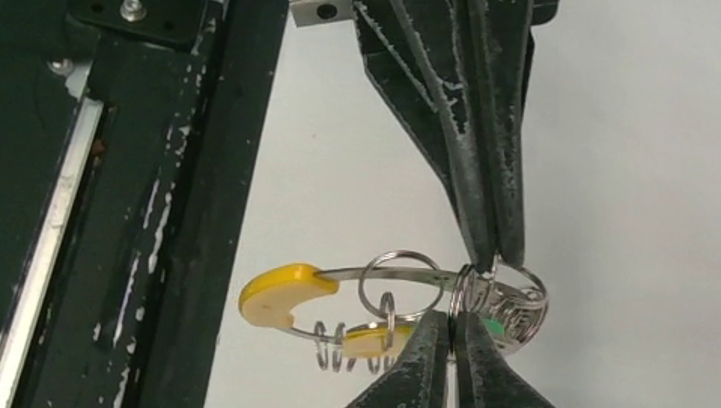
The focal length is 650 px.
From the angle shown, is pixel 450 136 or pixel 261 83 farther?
pixel 261 83

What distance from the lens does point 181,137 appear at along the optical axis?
0.404 metres

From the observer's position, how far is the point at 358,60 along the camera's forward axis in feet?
1.472

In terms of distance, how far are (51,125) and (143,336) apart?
12.9 cm

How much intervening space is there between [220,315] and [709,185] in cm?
36.8

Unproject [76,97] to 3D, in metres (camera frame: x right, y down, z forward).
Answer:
(-0.158, -0.059, 0.399)

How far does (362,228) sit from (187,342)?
0.120 meters

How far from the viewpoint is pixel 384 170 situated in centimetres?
42.3

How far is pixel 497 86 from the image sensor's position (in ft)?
0.472

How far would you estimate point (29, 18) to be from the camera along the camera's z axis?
41.1 cm

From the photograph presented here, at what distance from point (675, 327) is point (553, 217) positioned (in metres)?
0.116

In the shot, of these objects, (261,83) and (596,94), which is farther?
(596,94)

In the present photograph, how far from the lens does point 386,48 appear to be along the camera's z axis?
0.631 feet

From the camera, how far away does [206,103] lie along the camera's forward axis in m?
0.421

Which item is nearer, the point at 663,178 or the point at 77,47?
the point at 77,47

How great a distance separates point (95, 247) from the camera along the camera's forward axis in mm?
371

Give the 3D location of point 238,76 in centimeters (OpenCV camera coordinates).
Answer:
(-7.5, -8.0, 43.4)

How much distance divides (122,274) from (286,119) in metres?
0.134

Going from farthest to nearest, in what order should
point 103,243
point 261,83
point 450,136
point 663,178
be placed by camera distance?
1. point 663,178
2. point 261,83
3. point 103,243
4. point 450,136

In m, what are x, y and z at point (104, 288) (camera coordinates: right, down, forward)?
(-0.134, 0.046, 0.364)

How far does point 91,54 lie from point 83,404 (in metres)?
0.200

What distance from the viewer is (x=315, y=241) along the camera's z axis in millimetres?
398

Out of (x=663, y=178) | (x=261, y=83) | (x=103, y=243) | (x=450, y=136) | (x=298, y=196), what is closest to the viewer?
(x=450, y=136)
